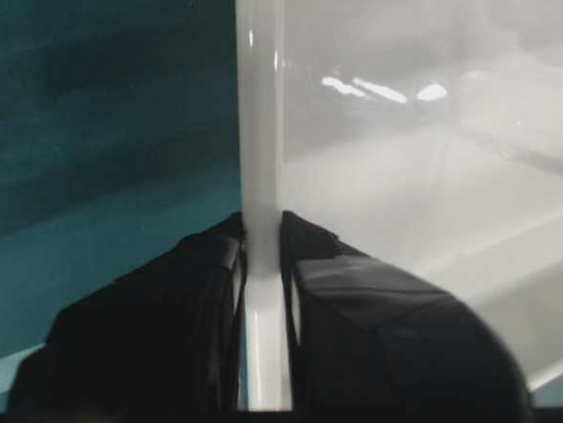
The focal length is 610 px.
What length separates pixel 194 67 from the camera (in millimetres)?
145

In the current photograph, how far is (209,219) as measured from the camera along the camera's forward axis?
0.169m

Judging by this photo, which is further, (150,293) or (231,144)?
(231,144)

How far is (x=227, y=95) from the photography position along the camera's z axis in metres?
0.154

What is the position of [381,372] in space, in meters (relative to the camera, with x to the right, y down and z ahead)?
(0.014, 0.023, 0.088)

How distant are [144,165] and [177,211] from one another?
0.017 m

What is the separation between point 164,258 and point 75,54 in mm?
50

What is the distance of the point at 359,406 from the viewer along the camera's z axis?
8.8cm

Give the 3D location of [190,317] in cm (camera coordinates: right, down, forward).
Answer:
(-1.4, 1.6, 9.2)

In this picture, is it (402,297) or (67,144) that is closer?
(402,297)

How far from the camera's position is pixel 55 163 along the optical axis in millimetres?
140

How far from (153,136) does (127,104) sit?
0.42 inches

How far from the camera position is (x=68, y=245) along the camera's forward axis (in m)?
0.152

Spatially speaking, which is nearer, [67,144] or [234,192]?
[67,144]

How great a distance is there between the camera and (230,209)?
17.1 centimetres

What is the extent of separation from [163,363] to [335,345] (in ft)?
0.090

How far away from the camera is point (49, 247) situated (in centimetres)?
15.0

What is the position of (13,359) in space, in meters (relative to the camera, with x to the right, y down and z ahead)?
(-0.071, 0.039, 0.161)

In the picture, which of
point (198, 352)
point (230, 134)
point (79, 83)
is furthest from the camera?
point (230, 134)

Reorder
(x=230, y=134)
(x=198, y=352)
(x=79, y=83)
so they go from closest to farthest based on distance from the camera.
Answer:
(x=198, y=352), (x=79, y=83), (x=230, y=134)

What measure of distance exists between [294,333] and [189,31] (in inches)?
2.87

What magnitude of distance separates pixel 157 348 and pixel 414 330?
37 mm

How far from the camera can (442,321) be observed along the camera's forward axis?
93 mm
